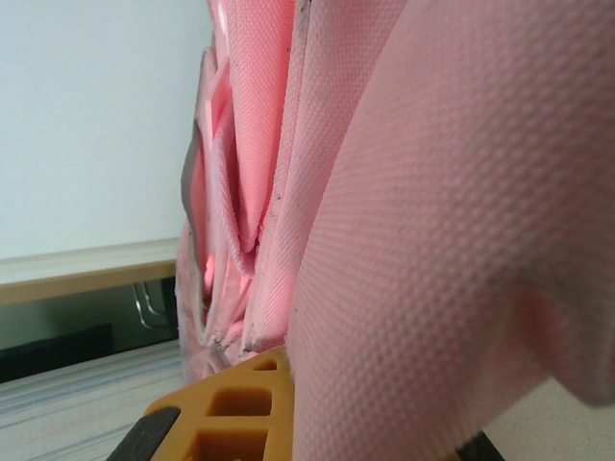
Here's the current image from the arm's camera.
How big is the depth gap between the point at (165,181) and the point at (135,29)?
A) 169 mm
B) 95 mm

A) 169 mm

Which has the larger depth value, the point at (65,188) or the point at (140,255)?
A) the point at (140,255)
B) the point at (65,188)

A) the point at (140,255)

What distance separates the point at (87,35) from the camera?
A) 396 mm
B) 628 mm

A) 396 mm

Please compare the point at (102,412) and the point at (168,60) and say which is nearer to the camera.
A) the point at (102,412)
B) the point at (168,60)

B) the point at (168,60)

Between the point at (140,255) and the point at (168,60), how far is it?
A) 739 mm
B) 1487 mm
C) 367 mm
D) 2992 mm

C) 367 mm

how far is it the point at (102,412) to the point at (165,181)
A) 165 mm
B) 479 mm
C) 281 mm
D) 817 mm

B) 479 mm

